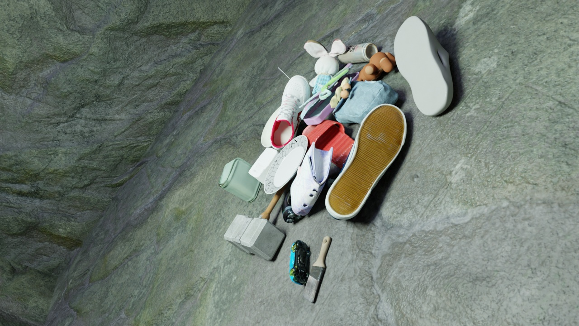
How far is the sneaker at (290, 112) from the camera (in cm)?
125.7
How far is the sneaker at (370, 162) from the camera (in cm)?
94.0
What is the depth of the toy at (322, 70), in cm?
127.3
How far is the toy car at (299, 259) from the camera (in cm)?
95.4
